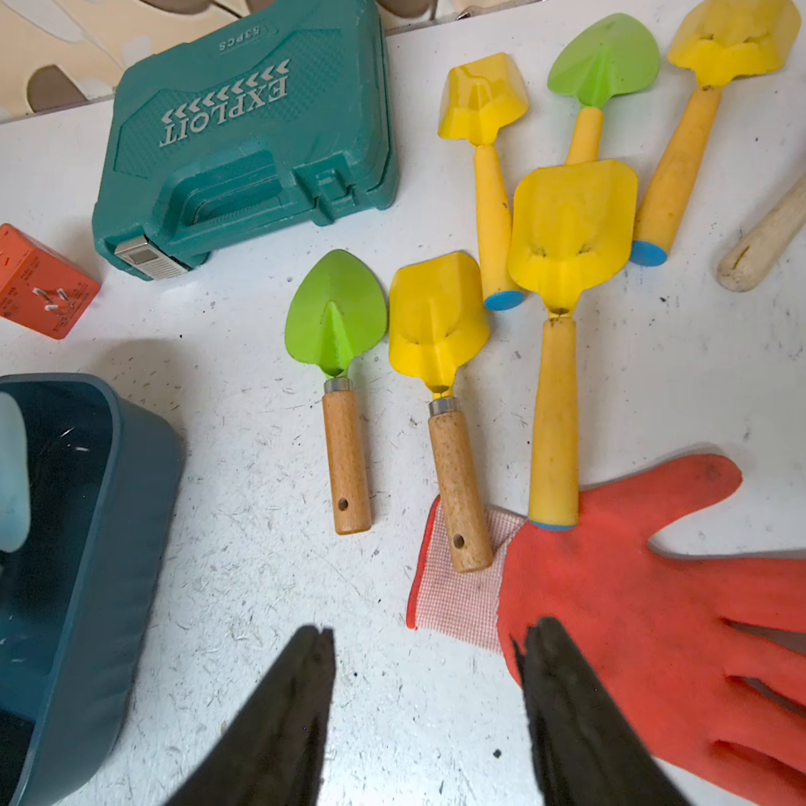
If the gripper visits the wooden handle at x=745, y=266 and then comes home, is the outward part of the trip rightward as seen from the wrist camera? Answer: yes
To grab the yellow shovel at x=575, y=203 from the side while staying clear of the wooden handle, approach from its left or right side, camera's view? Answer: left
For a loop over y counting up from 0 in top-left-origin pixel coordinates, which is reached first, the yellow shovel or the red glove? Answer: the yellow shovel
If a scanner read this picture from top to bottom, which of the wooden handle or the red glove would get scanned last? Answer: the red glove
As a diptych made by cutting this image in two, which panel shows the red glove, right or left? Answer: right
